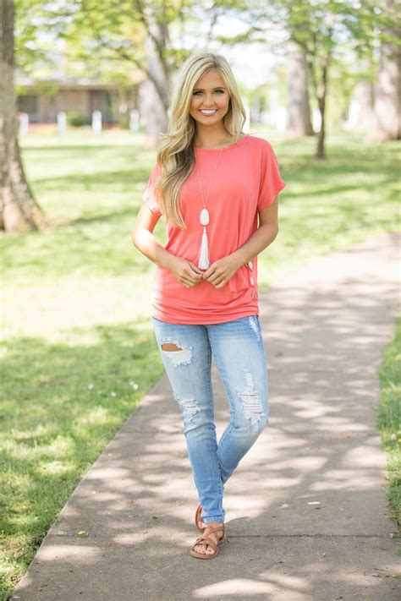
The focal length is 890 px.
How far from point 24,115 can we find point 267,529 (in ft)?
152

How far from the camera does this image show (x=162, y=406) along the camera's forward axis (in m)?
5.70

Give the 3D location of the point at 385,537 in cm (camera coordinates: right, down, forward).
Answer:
(78, 100, 377)

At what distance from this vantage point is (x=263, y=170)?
3512 mm

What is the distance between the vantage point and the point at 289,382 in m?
6.09

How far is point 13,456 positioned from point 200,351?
5.92 feet

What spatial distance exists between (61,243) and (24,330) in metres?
3.93

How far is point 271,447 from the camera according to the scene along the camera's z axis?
16.1 feet

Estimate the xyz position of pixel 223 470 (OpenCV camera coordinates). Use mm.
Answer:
(99, 721, 3770)

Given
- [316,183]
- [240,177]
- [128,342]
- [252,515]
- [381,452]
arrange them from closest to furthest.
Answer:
[240,177] → [252,515] → [381,452] → [128,342] → [316,183]

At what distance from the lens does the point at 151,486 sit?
14.5ft

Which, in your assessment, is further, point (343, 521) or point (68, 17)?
point (68, 17)

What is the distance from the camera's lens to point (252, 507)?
13.6 ft

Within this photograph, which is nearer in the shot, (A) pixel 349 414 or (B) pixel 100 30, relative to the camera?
(A) pixel 349 414

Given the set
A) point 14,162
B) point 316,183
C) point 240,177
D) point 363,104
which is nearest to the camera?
point 240,177

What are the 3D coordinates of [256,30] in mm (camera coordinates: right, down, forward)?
(916, -4393, 14477)

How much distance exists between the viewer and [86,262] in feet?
34.1

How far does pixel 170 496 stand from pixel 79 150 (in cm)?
2349

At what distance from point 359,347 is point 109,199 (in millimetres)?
9116

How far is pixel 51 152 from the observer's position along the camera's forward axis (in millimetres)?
26250

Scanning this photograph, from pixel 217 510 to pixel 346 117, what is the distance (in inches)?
2893

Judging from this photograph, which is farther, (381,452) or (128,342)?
(128,342)

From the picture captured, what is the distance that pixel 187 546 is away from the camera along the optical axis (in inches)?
148
